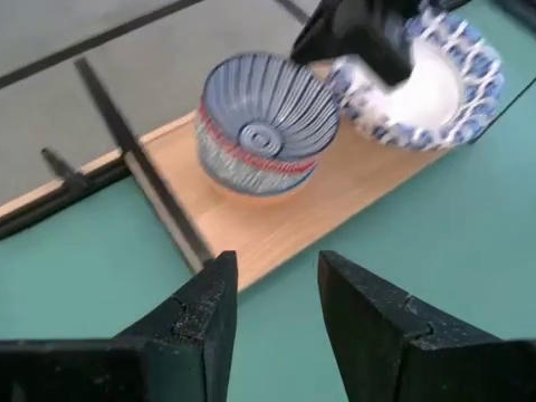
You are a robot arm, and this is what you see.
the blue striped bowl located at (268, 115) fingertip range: 24.5 cm
